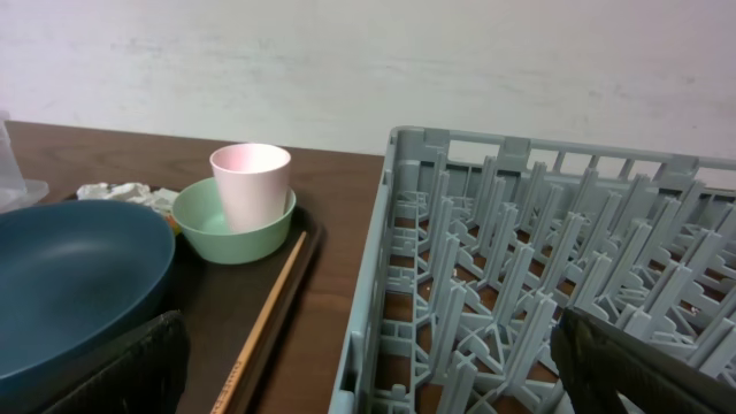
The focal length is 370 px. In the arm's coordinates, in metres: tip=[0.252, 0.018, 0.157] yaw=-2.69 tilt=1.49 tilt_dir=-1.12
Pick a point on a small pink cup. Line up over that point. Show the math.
Small pink cup: at (250, 183)
Spot straight below the gripper: below the picture
Error right in the picture ~ -0.103 m
Error up in the picture ~ 0.237 m
Picture right, in the arm's axes = (cos(yaw), sin(yaw)) = (cos(-2.69), sin(-2.69)) = (-0.900, -0.436)
Picture up, in the arm's axes = (-sin(yaw), cos(yaw)) = (0.436, -0.900)
Move = error right * picture right + error up * picture up = -0.103 * (-0.900, -0.436) + 0.237 * (0.436, -0.900) = (0.196, -0.168) m
Goal = tip + move = (0.252, 0.018) + (0.196, -0.168) = (0.448, -0.150) m
Length of the move = sqrt(0.196**2 + (-0.168)**2) = 0.258 m
Lined up to begin with (within 0.02 m)? 0.258 >= 0.02, so no
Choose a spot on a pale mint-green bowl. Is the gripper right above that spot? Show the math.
Pale mint-green bowl: at (235, 246)
Spot straight below the gripper: below the picture
Error right in the picture ~ -0.115 m
Error up in the picture ~ 0.210 m
Picture right, in the arm's axes = (cos(yaw), sin(yaw)) = (cos(-2.69), sin(-2.69)) = (-0.900, -0.436)
Picture up, in the arm's axes = (-sin(yaw), cos(yaw)) = (0.436, -0.900)
Move = error right * picture right + error up * picture up = -0.115 * (-0.900, -0.436) + 0.210 * (0.436, -0.900) = (0.195, -0.139) m
Goal = tip + move = (0.252, 0.018) + (0.195, -0.139) = (0.447, -0.121) m
Length of the move = sqrt(0.195**2 + (-0.139)**2) = 0.239 m
Lined up (within 0.02 m)? 0.239 >= 0.02, so no
